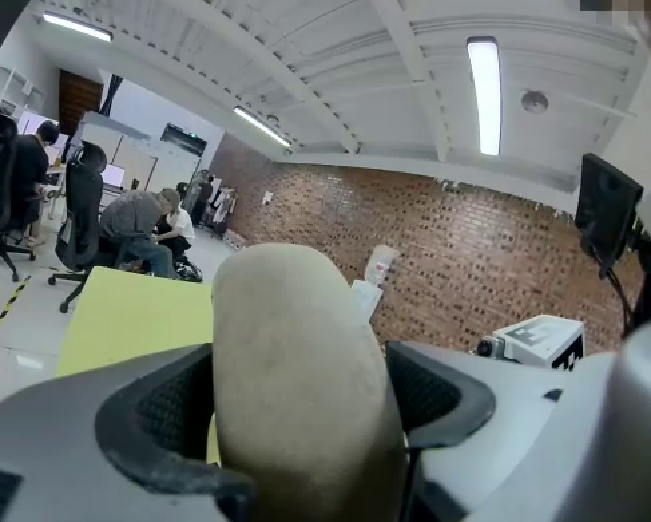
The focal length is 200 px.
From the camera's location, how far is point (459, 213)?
219.7cm

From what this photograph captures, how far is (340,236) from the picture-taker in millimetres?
3132

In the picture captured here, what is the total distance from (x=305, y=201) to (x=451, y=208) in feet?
8.037

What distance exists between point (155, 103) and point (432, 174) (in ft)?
25.875

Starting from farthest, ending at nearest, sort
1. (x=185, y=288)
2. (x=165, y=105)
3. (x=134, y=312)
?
(x=165, y=105)
(x=185, y=288)
(x=134, y=312)

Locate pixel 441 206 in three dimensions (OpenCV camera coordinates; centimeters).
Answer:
(145.9, -65.4, 232.4)

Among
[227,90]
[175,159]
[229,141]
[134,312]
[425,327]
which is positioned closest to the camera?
[134,312]

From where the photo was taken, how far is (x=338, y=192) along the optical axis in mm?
3290

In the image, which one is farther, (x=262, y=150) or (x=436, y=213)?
(x=262, y=150)

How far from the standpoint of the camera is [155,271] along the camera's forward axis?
1340mm

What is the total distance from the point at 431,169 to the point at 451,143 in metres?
0.429

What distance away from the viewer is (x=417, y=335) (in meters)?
2.258

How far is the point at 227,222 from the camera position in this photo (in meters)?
5.065

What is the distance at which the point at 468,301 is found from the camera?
201.4 centimetres

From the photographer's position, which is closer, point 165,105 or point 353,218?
point 353,218

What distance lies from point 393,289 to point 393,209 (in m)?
1.082

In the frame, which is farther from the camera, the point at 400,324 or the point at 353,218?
the point at 353,218

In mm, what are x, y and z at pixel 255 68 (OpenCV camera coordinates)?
(-865, -2591, 1945)

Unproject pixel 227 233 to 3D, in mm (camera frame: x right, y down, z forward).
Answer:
(-2465, -687, 4702)

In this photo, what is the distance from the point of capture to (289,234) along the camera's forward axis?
148.95 inches

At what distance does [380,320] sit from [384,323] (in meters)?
0.063

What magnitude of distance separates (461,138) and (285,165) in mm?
3516

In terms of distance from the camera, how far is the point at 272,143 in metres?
4.102
